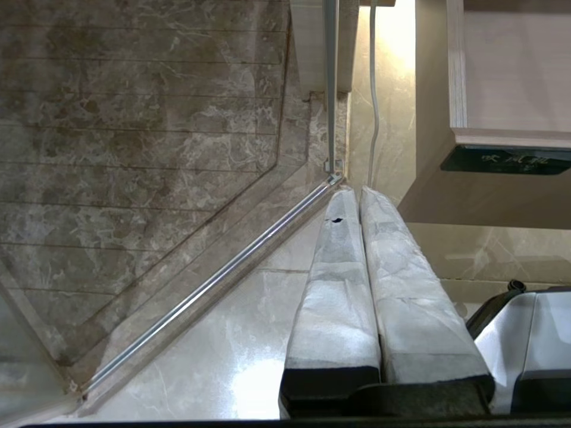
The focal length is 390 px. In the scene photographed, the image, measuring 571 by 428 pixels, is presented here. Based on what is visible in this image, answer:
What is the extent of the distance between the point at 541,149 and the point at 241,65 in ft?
2.162

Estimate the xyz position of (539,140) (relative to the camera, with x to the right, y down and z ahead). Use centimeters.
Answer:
(16.8, -4.9, 24.0)

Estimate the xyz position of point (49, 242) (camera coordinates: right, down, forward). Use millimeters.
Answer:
(-415, 51, 721)

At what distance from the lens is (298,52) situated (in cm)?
63.0

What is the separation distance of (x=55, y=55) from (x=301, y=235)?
634 mm

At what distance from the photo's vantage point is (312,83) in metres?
0.715

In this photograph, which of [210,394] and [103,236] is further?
[103,236]

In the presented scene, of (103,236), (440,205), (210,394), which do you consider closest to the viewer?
(440,205)

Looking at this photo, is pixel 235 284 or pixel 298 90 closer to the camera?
pixel 235 284

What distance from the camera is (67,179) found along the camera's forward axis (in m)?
0.752

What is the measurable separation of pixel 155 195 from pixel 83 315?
235 millimetres

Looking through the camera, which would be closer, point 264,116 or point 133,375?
point 133,375

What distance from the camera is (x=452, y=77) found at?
34.9 cm

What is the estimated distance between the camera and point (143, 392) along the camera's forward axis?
647 millimetres

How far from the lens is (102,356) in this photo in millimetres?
650

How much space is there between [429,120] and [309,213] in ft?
1.097

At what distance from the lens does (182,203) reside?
72.0 centimetres

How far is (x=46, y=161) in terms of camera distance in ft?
2.518

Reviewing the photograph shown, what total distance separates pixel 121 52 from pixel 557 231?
92.3cm

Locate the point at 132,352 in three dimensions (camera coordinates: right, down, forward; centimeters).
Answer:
(-24.3, 22.1, 63.8)

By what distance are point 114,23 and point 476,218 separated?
2.727 ft

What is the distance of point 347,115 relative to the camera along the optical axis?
728mm

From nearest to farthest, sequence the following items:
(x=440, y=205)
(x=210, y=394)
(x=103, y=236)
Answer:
1. (x=440, y=205)
2. (x=210, y=394)
3. (x=103, y=236)
